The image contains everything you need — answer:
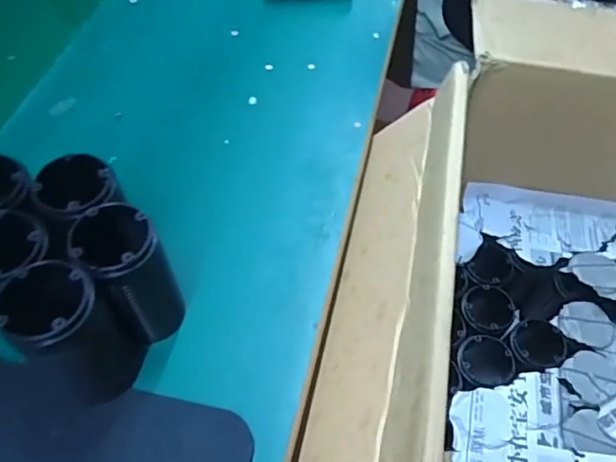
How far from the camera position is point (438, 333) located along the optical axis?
31.4cm

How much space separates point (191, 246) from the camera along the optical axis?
1.448ft

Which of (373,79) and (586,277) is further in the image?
(373,79)

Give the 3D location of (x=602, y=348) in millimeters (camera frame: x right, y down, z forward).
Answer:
(286, 115, 496)

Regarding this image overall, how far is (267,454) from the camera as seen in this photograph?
1.117ft

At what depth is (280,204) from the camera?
0.485m

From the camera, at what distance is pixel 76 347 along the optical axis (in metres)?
0.325

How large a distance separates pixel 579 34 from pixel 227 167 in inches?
15.06

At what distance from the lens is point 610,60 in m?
0.512

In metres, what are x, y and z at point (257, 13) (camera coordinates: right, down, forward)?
(-0.059, -0.257, 0.638)

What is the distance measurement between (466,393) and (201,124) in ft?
1.192

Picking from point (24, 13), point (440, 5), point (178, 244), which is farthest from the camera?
point (440, 5)

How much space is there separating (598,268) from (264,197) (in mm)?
350

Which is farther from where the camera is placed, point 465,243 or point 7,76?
point 7,76

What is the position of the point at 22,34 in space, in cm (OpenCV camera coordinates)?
(-34.9, -23.8, 65.6)

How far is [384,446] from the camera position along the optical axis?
0.319m

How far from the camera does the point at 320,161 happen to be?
50.6 centimetres

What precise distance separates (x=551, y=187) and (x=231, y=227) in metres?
0.359

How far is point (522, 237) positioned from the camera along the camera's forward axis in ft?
1.877

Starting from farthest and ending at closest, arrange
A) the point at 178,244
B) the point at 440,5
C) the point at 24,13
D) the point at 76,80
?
the point at 440,5 → the point at 24,13 → the point at 76,80 → the point at 178,244

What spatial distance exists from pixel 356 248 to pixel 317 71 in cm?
22.3

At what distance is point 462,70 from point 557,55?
0.400 feet

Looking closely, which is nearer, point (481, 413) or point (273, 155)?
point (481, 413)
